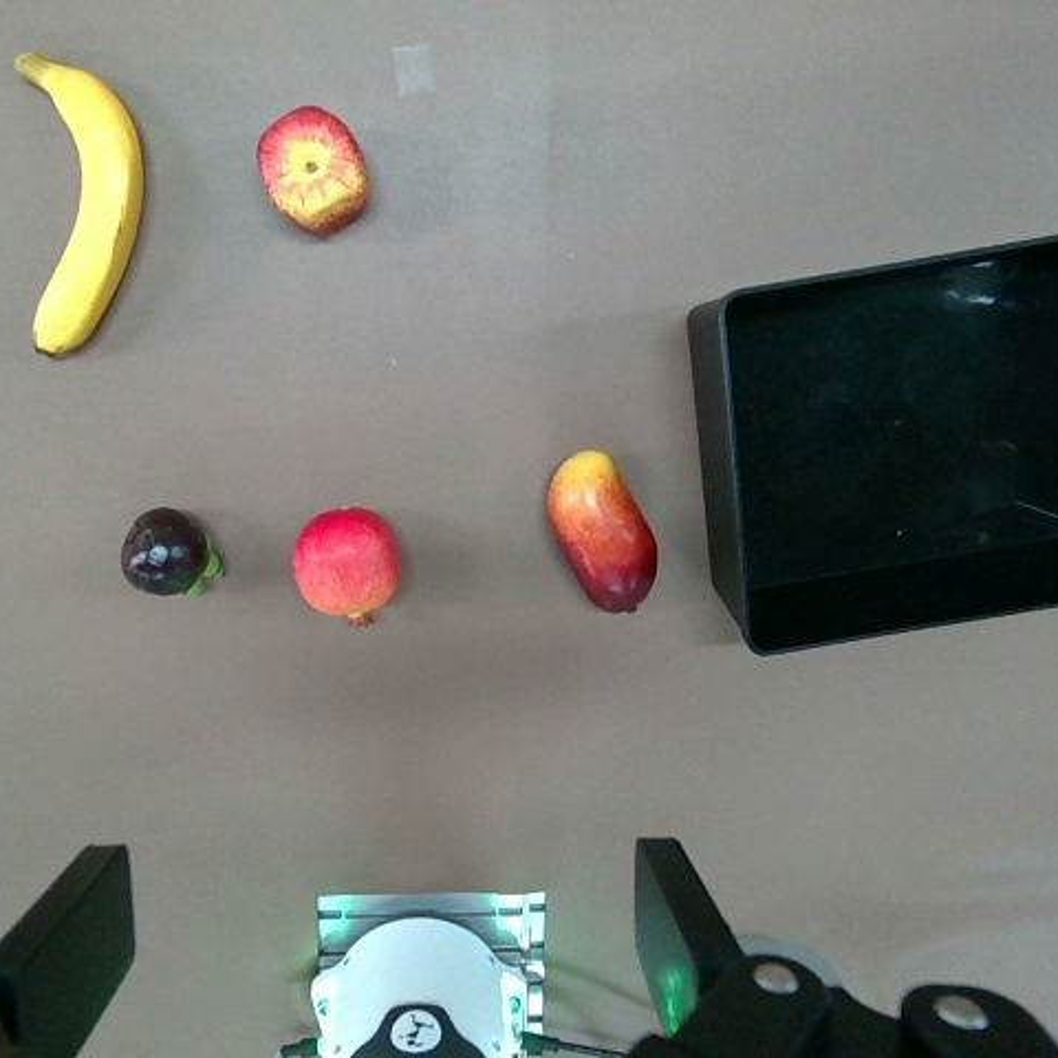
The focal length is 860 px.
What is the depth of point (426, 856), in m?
0.718
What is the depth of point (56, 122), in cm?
56.9
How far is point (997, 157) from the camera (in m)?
0.584
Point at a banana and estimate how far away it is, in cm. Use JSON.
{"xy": [95, 254], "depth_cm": 56.1}
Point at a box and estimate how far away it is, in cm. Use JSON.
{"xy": [918, 428], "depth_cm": 63.1}
